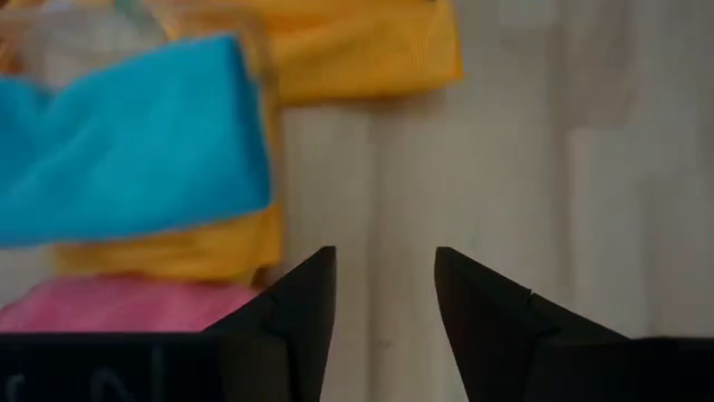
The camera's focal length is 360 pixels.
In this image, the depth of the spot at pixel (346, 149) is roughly 254 mm.
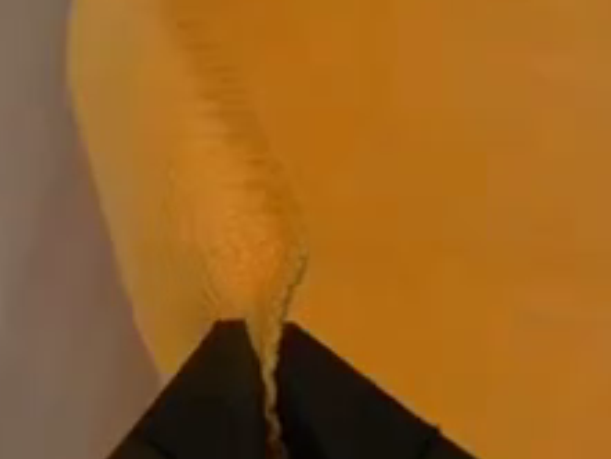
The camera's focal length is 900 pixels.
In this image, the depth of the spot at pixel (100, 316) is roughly 235 mm.
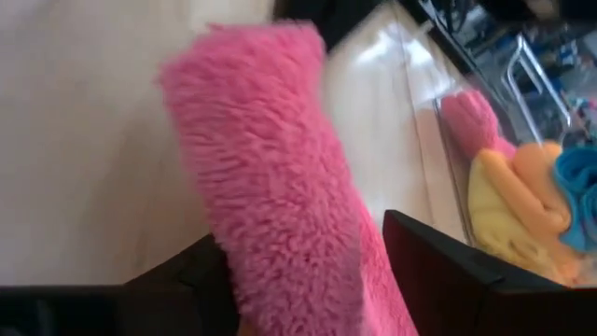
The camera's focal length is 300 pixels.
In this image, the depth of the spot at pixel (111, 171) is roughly 104 mm.
